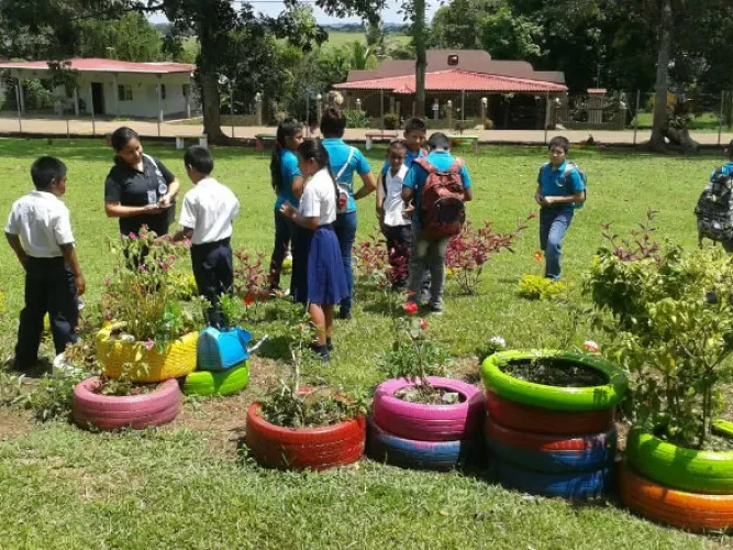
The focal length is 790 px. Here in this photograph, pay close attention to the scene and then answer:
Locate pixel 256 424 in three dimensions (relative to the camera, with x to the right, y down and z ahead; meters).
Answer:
(-0.61, 0.83, 4.42)

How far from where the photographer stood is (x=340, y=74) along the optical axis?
49.4 meters

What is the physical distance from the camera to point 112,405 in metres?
4.85

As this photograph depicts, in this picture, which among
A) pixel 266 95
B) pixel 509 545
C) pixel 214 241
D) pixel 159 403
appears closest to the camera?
pixel 509 545

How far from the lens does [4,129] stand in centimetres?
3412

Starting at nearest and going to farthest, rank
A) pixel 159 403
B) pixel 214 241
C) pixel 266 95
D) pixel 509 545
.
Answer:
pixel 509 545
pixel 159 403
pixel 214 241
pixel 266 95

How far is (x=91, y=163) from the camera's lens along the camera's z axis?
21.1 metres

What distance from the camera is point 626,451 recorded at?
4.10 m

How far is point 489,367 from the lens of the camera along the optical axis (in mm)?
4345

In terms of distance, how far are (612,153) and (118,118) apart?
30425 millimetres

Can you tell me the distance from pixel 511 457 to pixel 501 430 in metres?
0.15

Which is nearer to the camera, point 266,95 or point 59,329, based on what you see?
point 59,329

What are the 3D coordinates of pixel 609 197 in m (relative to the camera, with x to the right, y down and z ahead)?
(4.93, -1.57, 16.19)

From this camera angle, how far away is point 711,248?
4.29 metres

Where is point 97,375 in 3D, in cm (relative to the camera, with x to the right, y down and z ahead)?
(-184, 69, 538)

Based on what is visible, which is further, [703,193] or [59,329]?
[703,193]

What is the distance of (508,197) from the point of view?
52.5 feet

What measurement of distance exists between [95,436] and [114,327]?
85 centimetres

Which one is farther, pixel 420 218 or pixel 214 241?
pixel 420 218

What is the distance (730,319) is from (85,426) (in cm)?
373

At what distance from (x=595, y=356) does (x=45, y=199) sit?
12.6 feet

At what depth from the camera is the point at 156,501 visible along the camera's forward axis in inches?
159

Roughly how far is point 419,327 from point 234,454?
1.32m
